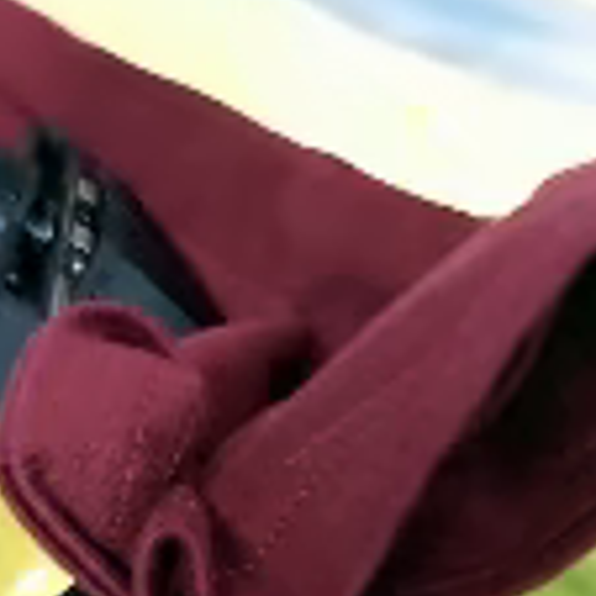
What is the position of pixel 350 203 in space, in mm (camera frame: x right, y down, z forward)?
(18, -33, 437)

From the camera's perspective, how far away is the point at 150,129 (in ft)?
1.59

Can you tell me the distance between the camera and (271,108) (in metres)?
0.46

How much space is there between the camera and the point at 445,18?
17.13 inches

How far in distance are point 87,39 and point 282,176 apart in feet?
0.40

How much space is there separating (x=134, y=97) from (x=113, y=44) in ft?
0.10

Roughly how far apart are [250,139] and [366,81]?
4.8 cm

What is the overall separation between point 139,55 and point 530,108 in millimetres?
168

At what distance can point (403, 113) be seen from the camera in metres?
0.44

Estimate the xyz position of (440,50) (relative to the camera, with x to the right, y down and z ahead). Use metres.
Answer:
(0.048, -0.084, 0.434)

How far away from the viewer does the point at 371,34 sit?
1.473 feet

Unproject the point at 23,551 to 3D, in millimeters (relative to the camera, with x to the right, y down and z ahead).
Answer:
(-115, 106, 493)

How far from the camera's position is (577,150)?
403 mm

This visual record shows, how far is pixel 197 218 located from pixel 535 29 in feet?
0.44

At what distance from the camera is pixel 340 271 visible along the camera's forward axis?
434 mm

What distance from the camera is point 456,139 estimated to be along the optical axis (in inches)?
16.69

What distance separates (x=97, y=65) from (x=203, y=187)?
79mm

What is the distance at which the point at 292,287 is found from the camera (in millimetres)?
442
